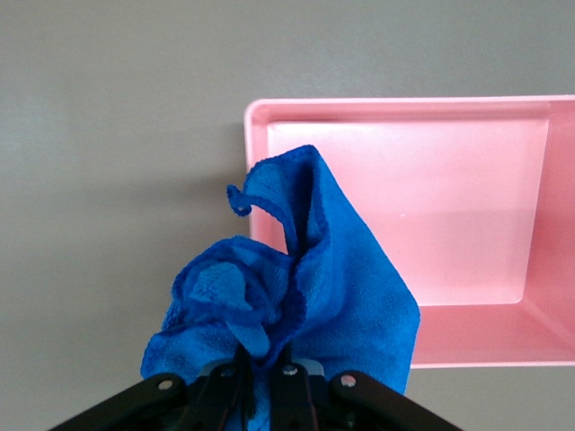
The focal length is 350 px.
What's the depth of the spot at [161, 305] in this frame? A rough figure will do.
413 mm
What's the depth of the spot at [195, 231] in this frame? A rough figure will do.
391 mm
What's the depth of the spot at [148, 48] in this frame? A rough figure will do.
346 mm
